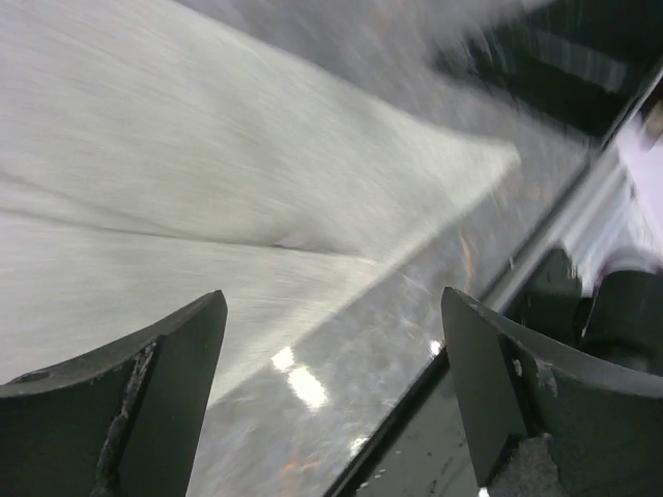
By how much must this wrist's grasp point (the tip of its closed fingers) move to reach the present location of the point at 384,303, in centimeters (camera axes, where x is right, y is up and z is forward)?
(4.3, -2.8, 20.1)

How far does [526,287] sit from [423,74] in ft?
0.815

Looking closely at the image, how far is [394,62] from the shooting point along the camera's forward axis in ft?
1.229

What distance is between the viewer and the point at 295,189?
315mm

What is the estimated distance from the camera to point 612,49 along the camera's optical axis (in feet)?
0.452

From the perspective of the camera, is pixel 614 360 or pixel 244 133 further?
pixel 614 360

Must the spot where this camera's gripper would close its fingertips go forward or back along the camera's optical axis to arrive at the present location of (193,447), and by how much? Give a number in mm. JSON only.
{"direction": "back", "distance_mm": 31}

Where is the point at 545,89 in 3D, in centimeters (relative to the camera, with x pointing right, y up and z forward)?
(7.9, 6.1, 15.3)

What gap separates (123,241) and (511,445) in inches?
9.51

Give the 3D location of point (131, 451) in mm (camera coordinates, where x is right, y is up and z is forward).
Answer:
(-42, -42, 82)

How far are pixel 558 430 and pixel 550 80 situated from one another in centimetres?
13.1

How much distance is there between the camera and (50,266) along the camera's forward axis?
233mm

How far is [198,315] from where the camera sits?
0.121 m

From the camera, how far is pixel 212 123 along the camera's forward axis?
28.6 cm

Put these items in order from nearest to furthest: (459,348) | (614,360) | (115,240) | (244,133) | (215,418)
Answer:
(459,348) → (115,240) → (215,418) → (244,133) → (614,360)

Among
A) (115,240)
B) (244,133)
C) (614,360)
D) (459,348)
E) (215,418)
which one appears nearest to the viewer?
(459,348)

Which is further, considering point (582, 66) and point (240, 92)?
point (240, 92)

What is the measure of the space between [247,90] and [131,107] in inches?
3.22

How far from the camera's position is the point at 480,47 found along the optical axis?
0.528 feet

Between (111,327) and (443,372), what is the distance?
28.1 centimetres

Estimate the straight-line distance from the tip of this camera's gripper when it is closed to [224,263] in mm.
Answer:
155

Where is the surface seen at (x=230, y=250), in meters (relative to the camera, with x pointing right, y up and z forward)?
(-0.075, 0.000, 0.286)

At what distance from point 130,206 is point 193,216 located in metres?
0.039

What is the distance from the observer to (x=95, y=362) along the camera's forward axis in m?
0.084

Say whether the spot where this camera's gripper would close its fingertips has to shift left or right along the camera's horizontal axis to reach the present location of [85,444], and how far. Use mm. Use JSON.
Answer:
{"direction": "left", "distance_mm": 41}

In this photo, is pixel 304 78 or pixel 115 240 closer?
pixel 115 240

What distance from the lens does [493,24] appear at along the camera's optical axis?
6.12 inches
